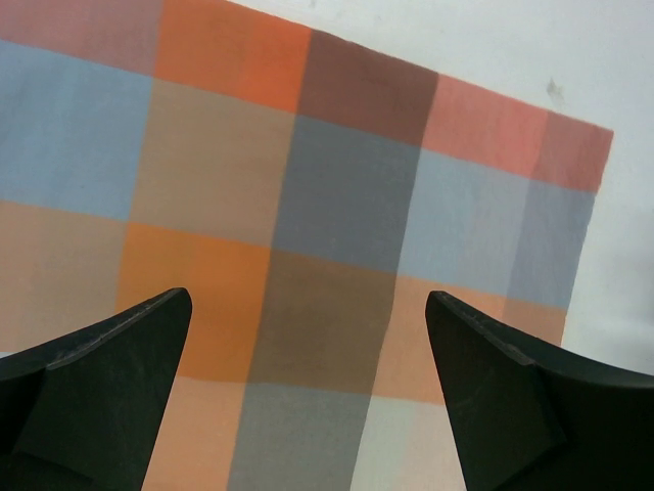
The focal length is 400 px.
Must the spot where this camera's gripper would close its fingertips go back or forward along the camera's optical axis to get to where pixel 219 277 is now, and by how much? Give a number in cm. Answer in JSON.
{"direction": "forward", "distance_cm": 14.7}

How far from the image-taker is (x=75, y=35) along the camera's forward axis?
0.267m

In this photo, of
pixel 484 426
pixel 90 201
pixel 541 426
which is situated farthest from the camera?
pixel 90 201

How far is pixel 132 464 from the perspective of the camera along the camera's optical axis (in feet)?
0.349

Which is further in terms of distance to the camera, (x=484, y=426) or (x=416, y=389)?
(x=416, y=389)

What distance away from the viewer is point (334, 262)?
31.2 centimetres

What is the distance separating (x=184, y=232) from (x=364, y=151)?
149 millimetres

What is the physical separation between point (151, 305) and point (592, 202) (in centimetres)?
37.9

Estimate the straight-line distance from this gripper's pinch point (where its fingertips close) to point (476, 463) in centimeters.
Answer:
7.6

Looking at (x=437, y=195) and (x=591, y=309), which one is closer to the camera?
(x=437, y=195)

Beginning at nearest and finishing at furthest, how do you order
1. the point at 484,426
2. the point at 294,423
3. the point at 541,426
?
1. the point at 541,426
2. the point at 484,426
3. the point at 294,423

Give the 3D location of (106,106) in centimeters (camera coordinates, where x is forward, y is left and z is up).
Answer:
(27.4, 15.0, 10.1)

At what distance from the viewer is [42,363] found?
0.078 meters

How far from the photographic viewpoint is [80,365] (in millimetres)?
83

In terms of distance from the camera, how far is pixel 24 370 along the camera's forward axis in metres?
0.073

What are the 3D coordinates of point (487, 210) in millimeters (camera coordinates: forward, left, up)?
(333, -138, 35)

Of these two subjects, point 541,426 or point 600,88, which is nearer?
point 541,426

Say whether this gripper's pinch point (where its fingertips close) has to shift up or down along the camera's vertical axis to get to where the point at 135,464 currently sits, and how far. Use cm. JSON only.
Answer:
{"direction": "down", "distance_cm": 4.1}

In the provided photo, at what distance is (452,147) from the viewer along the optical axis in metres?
0.323

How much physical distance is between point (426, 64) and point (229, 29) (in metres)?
0.154

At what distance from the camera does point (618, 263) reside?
36.4 cm

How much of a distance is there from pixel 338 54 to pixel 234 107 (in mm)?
89

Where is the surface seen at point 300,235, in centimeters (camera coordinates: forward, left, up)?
(30.6, 1.7, 1.2)

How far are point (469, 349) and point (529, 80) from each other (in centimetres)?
31.6

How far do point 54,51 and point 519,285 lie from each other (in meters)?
0.394

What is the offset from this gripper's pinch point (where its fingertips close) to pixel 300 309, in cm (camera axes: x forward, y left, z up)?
(16.0, 1.1, -2.7)

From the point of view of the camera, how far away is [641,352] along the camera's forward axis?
1.232 feet
